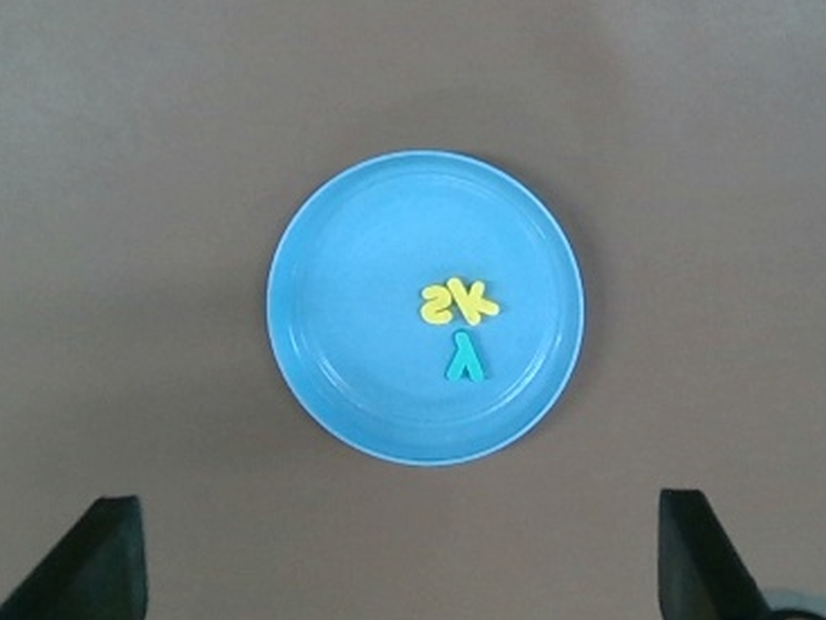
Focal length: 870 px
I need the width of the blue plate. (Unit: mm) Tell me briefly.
Best guess: 196 mm.
